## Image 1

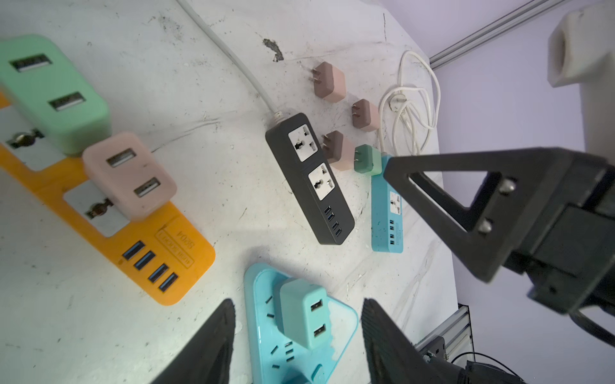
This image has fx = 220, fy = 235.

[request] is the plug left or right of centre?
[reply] left
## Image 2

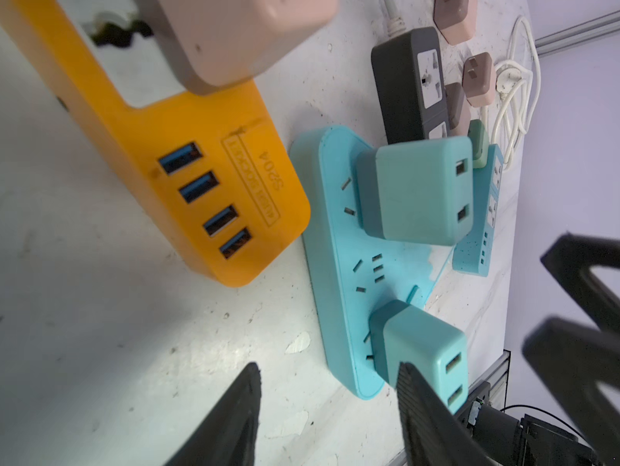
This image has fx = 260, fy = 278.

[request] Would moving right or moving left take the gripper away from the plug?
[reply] left
